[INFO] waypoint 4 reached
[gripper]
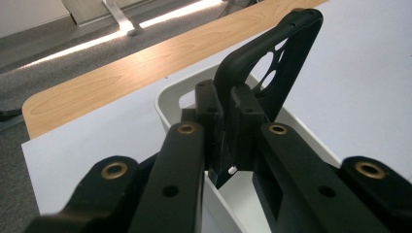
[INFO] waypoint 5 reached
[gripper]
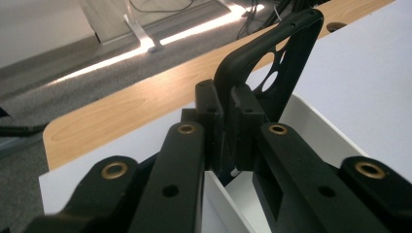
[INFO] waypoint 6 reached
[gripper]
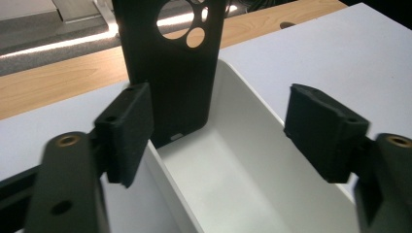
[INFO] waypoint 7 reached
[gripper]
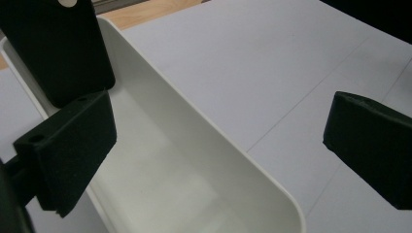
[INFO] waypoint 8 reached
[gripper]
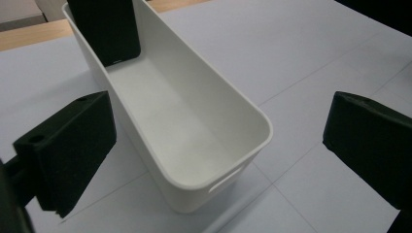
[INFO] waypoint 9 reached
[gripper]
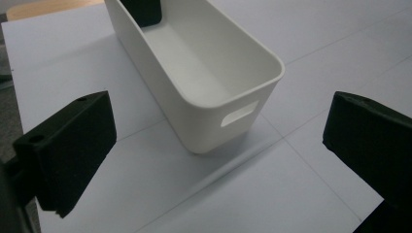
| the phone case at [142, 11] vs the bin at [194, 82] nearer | The bin. |
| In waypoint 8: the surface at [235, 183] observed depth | 23.7 cm. |
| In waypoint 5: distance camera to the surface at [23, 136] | 100.5 cm. |
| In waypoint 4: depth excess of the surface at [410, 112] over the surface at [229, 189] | 7.0 cm. |
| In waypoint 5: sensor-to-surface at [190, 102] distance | 31.9 cm. |
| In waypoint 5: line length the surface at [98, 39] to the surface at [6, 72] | 58.3 cm. |
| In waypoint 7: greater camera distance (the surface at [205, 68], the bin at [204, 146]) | The surface at [205, 68]. |
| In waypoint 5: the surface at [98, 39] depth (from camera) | 145.8 cm. |
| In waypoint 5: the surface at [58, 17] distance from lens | 127.1 cm. |
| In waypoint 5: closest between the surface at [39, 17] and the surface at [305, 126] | The surface at [305, 126]. |
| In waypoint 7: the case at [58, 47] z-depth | 21.2 cm. |
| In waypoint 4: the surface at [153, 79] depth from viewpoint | 34.7 cm. |
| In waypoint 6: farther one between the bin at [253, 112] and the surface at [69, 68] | The surface at [69, 68]. |
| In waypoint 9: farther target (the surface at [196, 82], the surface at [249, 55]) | The surface at [196, 82]. |
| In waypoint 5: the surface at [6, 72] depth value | 131.9 cm. |
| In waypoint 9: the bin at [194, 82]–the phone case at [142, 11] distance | 15.6 cm. |
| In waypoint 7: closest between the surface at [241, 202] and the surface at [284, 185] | The surface at [241, 202]. |
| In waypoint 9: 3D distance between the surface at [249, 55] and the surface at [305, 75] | 14.8 cm. |
